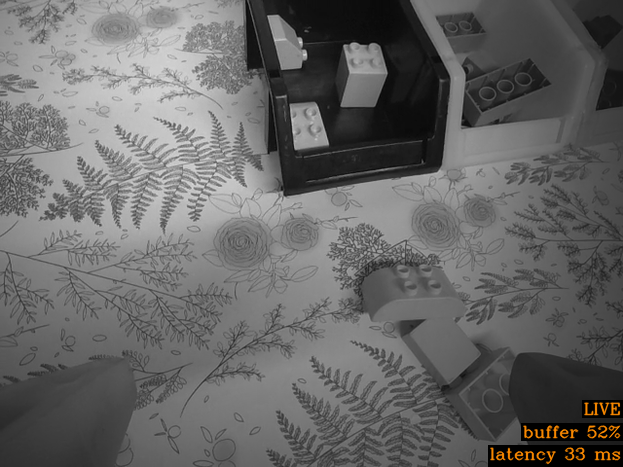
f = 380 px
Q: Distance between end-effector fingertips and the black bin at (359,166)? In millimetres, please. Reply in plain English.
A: Measured from the fingertips, the black bin at (359,166) is 192 mm away.
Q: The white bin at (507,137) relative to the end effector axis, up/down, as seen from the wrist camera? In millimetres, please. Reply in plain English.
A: The tool-frame vertical offset from the gripper line to the white bin at (507,137) comes out to 12 mm up.
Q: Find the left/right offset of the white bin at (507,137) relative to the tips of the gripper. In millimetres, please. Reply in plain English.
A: Laterally, the white bin at (507,137) lies away from the gripper tips by 145 mm right.
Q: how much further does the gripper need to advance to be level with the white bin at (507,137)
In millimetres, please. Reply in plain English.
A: The white bin at (507,137) lies ahead of the gripper tips, along the gripper axis, by 223 mm.
